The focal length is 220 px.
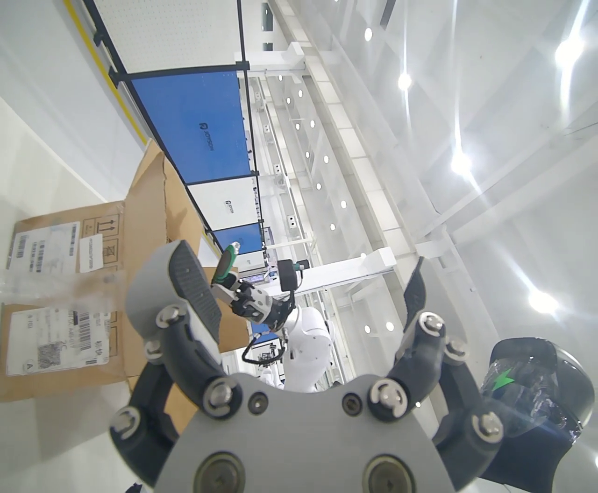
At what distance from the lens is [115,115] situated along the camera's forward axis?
173.7cm

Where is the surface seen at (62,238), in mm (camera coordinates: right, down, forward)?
(-321, -10, 276)

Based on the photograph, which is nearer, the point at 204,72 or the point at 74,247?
the point at 74,247

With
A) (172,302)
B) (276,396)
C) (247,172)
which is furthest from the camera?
(247,172)

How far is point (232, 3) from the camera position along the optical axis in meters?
1.547

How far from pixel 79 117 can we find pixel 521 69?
5249 millimetres

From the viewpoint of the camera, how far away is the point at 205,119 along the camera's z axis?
7.498 ft

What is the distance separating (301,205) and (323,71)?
415.0 cm

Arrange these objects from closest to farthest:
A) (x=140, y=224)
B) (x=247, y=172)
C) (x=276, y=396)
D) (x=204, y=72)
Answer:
(x=276, y=396) < (x=140, y=224) < (x=204, y=72) < (x=247, y=172)

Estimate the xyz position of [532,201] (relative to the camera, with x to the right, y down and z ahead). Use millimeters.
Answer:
(3535, -687, 3234)

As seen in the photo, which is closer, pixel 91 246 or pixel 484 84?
pixel 91 246

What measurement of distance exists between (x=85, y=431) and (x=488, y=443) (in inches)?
21.15

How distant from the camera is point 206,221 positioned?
3827 millimetres

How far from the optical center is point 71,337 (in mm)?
237

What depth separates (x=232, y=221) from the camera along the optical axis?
399.3cm

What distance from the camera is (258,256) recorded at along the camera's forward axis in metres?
5.347

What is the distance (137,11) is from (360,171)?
195.58 inches

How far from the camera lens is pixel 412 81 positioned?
14.661ft

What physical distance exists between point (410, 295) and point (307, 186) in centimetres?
824.4

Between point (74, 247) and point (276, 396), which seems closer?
point (276, 396)

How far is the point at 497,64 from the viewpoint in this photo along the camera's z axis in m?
3.160

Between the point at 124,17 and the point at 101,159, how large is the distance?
1.078m

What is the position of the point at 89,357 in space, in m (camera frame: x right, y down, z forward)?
(-0.241, 0.125, 0.233)
